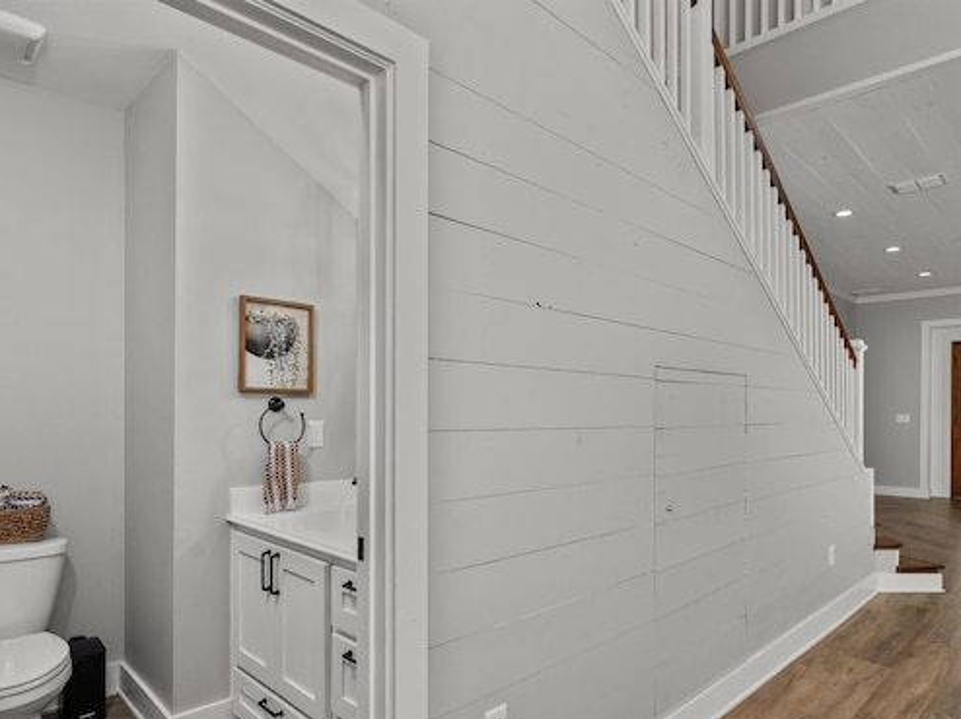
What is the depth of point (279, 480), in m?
2.578
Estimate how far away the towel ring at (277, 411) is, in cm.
263.1
